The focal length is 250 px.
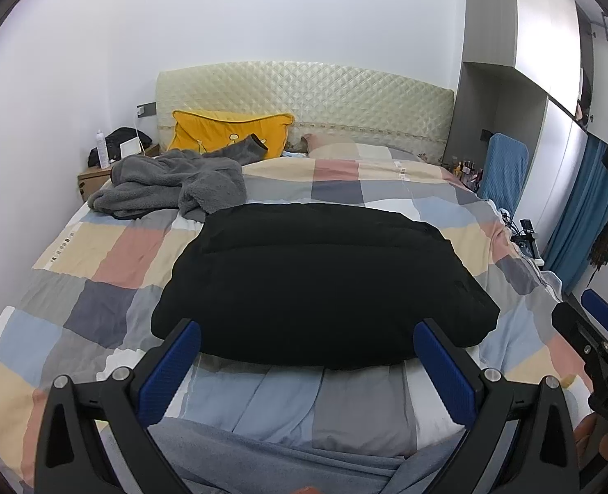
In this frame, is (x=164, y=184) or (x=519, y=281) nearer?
(x=519, y=281)

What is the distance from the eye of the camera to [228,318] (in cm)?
30.1

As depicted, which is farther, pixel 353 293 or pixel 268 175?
pixel 268 175

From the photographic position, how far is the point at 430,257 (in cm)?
38.7

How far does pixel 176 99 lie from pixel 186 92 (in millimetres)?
71

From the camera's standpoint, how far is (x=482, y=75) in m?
1.015

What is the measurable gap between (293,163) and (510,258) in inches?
33.69

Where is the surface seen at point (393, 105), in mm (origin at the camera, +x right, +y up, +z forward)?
(498, 788, 1186)

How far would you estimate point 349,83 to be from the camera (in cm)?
112.6

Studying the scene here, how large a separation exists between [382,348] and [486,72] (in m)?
1.721

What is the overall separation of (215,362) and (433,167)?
1.208 metres

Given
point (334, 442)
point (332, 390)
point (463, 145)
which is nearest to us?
point (334, 442)

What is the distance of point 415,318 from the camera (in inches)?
12.81

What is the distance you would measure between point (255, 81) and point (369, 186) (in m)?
0.834

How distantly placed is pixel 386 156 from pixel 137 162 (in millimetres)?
1078

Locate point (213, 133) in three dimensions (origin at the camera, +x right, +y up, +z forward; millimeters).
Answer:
(-452, 565, 1113)

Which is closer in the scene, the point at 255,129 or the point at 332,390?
the point at 332,390

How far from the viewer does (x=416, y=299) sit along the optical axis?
1.092 feet

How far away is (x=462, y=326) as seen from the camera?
1.083 feet

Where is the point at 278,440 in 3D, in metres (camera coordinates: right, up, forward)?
(-0.035, -0.259, 0.265)

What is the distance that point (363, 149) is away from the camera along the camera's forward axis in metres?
1.118

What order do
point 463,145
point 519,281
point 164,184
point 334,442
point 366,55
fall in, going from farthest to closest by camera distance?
point 463,145, point 366,55, point 164,184, point 519,281, point 334,442

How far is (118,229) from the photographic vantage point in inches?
24.67
